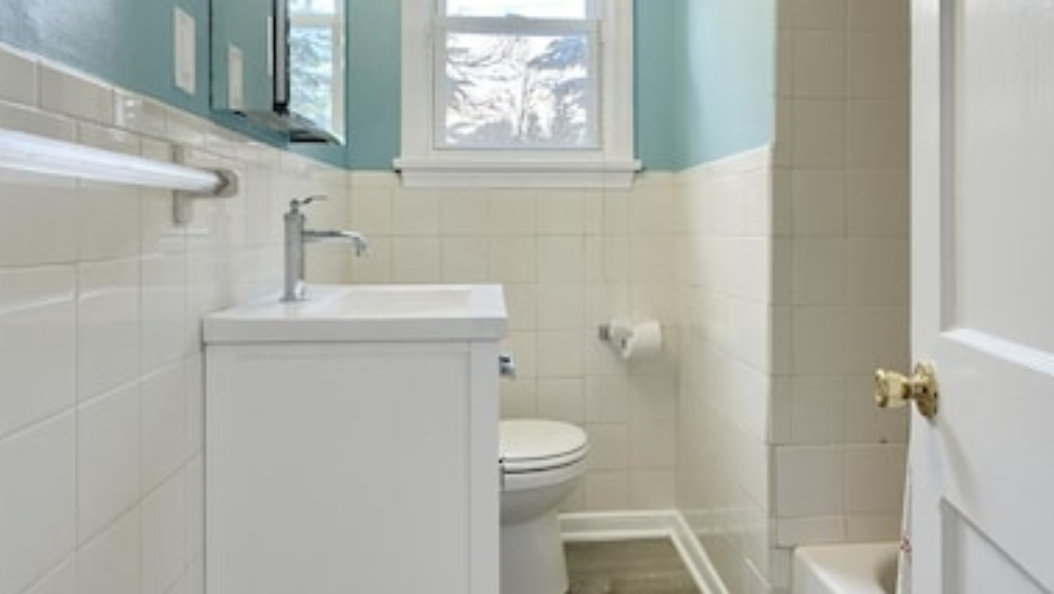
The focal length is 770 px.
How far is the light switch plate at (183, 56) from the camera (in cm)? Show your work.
Endpoints: (184, 10), (185, 93)
Physical span ~ 12.2 cm
Span in pixels = sqrt((185 - 184)**2 + (93 - 10)**2) = 83 px
Depth = focal length * physical span / span in pixels = 770 * 12.2 / 83 = 113.2 cm
